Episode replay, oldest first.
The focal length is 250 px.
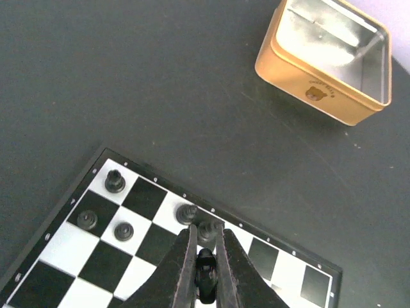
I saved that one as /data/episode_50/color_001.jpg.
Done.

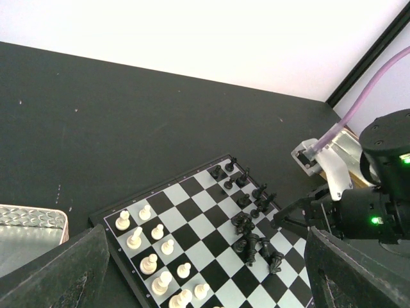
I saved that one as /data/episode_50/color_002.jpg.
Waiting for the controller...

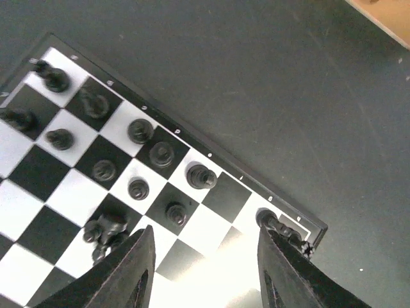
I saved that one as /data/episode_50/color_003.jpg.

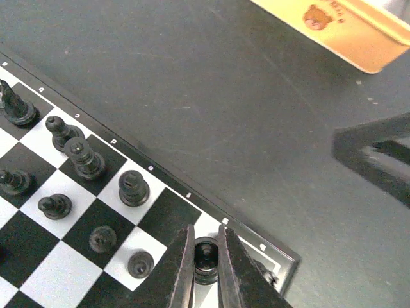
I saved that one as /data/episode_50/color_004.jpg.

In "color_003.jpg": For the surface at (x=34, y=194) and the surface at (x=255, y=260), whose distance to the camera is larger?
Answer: surface at (x=255, y=260)
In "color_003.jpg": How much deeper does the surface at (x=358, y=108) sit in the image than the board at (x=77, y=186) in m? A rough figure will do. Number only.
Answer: 0.07
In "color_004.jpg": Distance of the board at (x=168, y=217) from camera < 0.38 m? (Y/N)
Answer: Y
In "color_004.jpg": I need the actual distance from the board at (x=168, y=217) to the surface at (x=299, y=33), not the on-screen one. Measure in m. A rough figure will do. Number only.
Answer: 0.23
